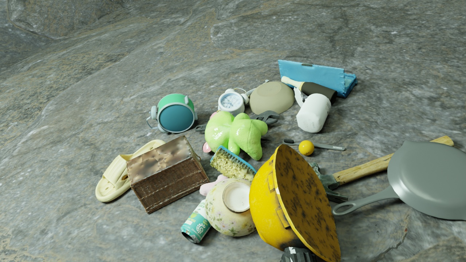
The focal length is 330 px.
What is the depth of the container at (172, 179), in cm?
90.3
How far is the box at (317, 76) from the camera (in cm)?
106.8
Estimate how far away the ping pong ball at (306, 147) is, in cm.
88.0
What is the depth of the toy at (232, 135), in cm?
95.0
